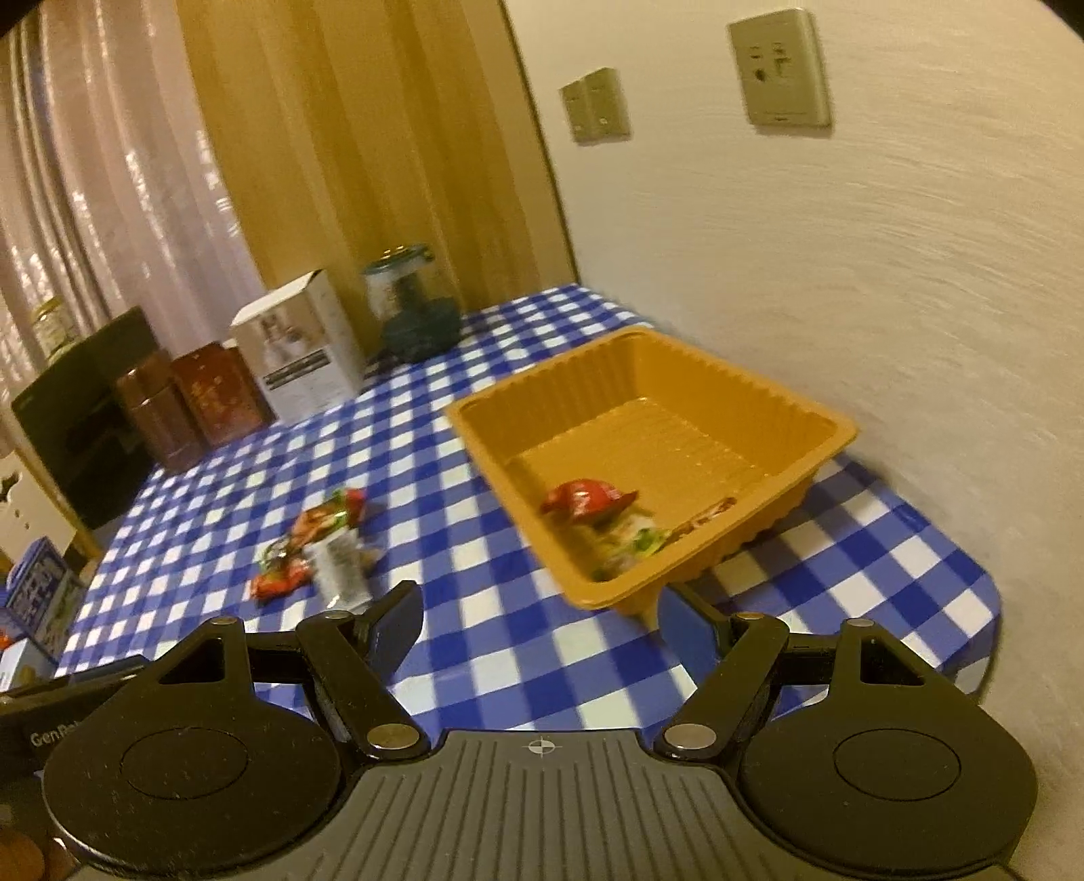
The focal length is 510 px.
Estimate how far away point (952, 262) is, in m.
0.193
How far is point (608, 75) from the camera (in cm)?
42.7
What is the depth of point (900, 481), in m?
0.302
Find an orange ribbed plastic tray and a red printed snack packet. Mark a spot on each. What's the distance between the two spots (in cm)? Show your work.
Orange ribbed plastic tray: at (641, 411), depth ~ 47.3 cm
Red printed snack packet: at (585, 500), depth ~ 34.6 cm
Difference across the image ~ 10.0 cm
Depth difference = 47.3 - 34.6 = 12.7 cm
Straight-line distance = sqrt(difference across the image**2 + depth difference**2) = sqrt(10.0**2 + 12.7**2) = 16.2 cm
